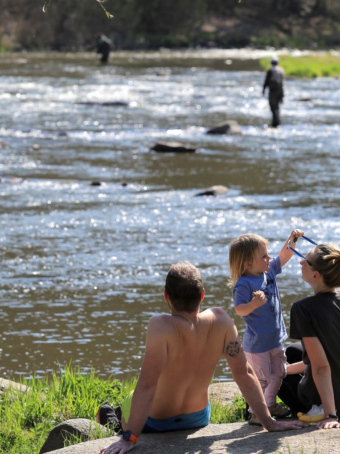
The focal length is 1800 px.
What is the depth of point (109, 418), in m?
11.562
